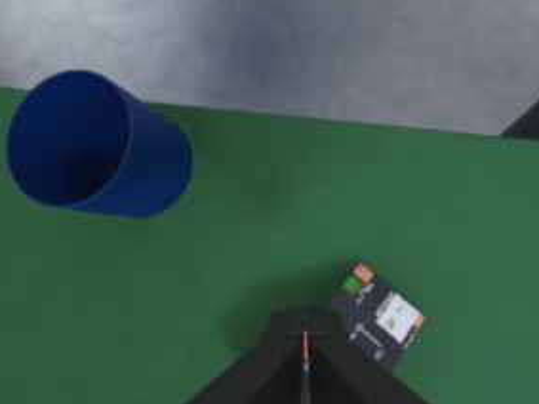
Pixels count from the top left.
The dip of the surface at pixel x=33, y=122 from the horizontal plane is 90°.
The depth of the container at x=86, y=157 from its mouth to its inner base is 5.8 cm.
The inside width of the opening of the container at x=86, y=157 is 6.7 cm.
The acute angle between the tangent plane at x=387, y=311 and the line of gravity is 55°.
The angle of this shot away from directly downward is 16°.
